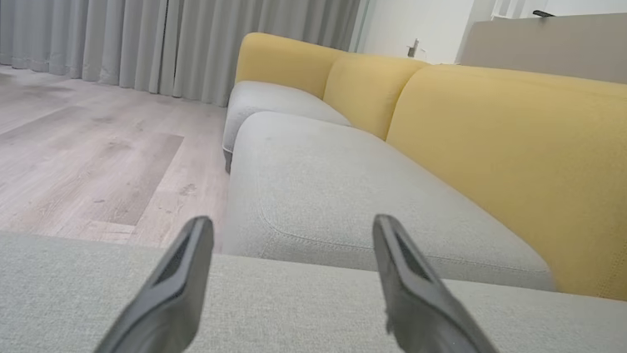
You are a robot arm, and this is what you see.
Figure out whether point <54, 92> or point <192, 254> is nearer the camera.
point <192, 254>
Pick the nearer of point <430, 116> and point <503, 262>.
point <503, 262>
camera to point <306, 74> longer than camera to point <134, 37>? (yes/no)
no
